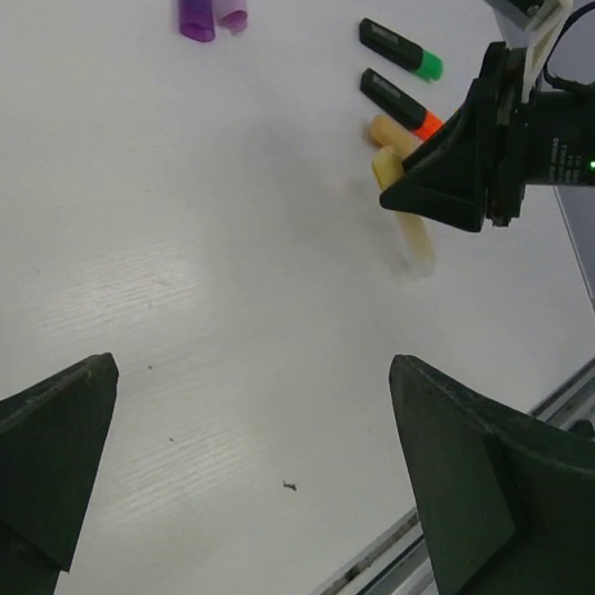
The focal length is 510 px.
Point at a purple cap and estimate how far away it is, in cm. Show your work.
Pixel: (192, 22)
Endpoints: (180, 17), (213, 15)
Span in pixels = √((213 - 180)² + (17 - 15)²) = 33 px
Physical span ≈ 2.4 cm
Depth = focal length · physical span / span in pixels = 510 · 2.4 / 33 = 37.1 cm
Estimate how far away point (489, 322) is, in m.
0.51
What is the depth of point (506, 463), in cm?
7.6
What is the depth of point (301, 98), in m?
0.41
